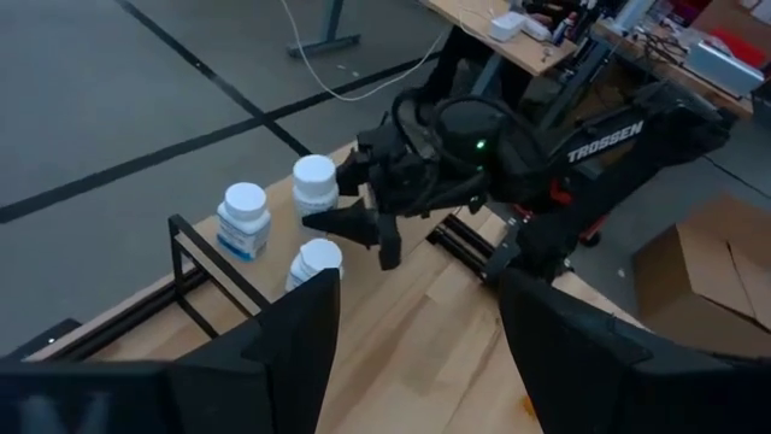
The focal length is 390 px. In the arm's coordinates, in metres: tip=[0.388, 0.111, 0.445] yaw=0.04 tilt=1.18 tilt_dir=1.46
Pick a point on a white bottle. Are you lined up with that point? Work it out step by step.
White bottle: pixel (242, 211)
Where the gripper would land if lowered straight down: below the image
Offset right in the image ≈ -0.087 m
Offset up in the image ≈ 0.220 m
Image right, in the arm's axes = (cos(yaw), sin(yaw)) = (cos(0.04), sin(0.04)) = (0.999, 0.040)
Image up, in the arm's axes = (-sin(yaw), cos(yaw)) = (-0.040, 0.999)
Move = offset right × image right + offset up × image up = -0.087 × (0.999, 0.040) + 0.220 × (-0.040, 0.999) = (-0.096, 0.216) m
Goal = tip + move = (0.388, 0.111) + (-0.096, 0.216) = (0.292, 0.327) m
Length of the move = √((-0.096)² + 0.216²) = 0.236 m
Lined up (within 0.02 m)? 0.236 ≥ 0.02, so no
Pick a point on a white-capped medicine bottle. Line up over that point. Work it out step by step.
White-capped medicine bottle: pixel (315, 191)
Where the gripper would land if lowered straight down: below the image
Offset right in the image ≈ -0.022 m
Offset up in the image ≈ 0.268 m
Image right, in the arm's axes = (cos(yaw), sin(yaw)) = (cos(0.04), sin(0.04)) = (0.999, 0.040)
Image up, in the arm's axes = (-sin(yaw), cos(yaw)) = (-0.040, 0.999)
Move = offset right × image right + offset up × image up = -0.022 × (0.999, 0.040) + 0.268 × (-0.040, 0.999) = (-0.033, 0.267) m
Goal = tip + move = (0.388, 0.111) + (-0.033, 0.267) = (0.355, 0.378) m
Length of the move = √((-0.033)² + 0.267²) = 0.269 m
Lined up to begin with (within 0.02 m)? 0.269 ≥ 0.02, so no
